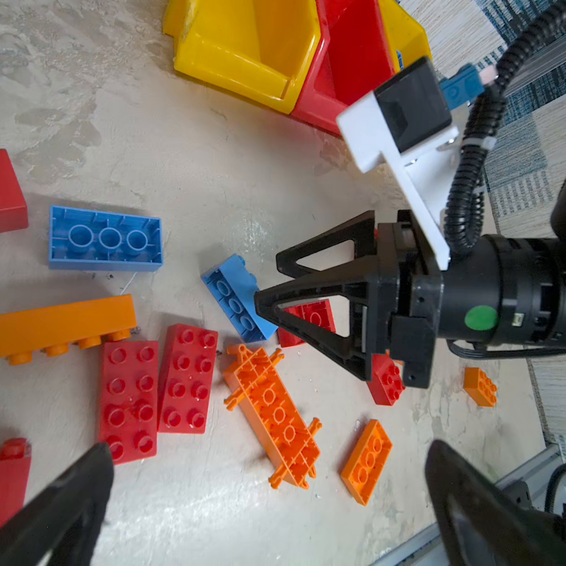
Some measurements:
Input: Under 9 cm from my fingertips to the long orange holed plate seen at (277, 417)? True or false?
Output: False.
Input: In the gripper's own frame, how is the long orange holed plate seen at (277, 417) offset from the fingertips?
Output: 0.5 cm to the right, then 11.2 cm down, then 10.7 cm forward.
